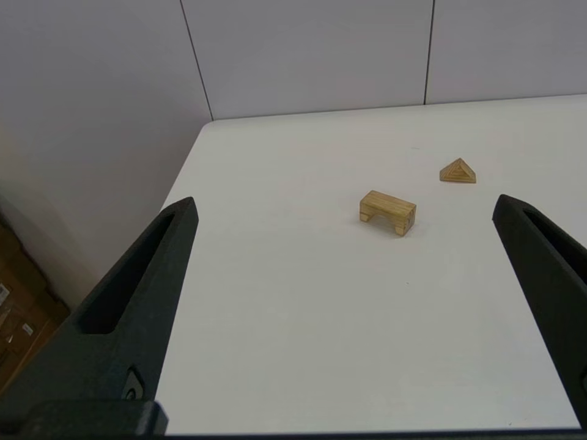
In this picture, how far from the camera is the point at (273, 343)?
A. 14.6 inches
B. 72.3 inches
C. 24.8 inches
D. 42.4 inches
A
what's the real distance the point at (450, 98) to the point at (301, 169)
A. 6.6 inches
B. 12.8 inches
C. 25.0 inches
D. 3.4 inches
B
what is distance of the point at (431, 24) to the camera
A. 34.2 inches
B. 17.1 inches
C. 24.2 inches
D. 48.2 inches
C
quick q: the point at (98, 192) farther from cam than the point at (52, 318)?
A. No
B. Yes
A
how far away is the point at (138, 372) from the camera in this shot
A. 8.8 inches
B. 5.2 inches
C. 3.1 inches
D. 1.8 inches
C
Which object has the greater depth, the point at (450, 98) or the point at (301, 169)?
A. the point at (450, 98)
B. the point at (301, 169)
A
